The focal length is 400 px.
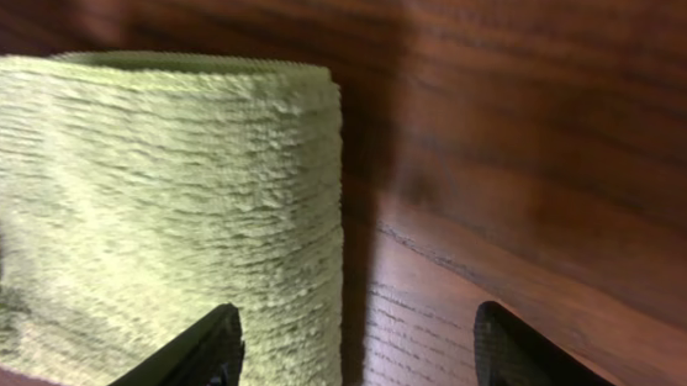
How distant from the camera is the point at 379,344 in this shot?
14.3cm

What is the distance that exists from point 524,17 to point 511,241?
6.4cm

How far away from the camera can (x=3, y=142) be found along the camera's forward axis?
5.31 inches

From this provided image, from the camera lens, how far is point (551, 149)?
112 millimetres

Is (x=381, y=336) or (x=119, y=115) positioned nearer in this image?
(x=119, y=115)

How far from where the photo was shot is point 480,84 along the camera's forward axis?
116 mm

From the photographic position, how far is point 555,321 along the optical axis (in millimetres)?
120

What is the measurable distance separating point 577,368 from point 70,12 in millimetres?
213

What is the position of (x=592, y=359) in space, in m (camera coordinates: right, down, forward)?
(0.075, 0.050, 0.118)

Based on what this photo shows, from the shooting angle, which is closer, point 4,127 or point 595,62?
point 595,62

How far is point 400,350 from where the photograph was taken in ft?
0.460

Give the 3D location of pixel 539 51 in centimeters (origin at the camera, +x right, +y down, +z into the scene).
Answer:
(5.5, -3.9, 10.9)

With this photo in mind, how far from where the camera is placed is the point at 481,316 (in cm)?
9.1

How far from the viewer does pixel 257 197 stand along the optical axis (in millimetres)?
97

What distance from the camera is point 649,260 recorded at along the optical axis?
0.108 metres

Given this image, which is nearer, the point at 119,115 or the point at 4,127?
the point at 119,115

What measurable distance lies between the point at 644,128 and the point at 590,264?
0.040 m

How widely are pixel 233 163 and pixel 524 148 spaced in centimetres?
8.1

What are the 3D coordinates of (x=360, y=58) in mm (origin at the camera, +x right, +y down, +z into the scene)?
(6, -43, 128)

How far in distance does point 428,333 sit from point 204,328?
82 mm

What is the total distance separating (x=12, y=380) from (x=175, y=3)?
23.1cm
